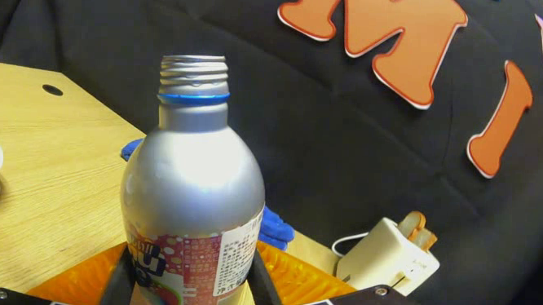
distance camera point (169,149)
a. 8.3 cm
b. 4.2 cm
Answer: a.
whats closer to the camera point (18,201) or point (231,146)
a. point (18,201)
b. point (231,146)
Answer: b.
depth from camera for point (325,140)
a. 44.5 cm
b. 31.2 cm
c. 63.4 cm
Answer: a.
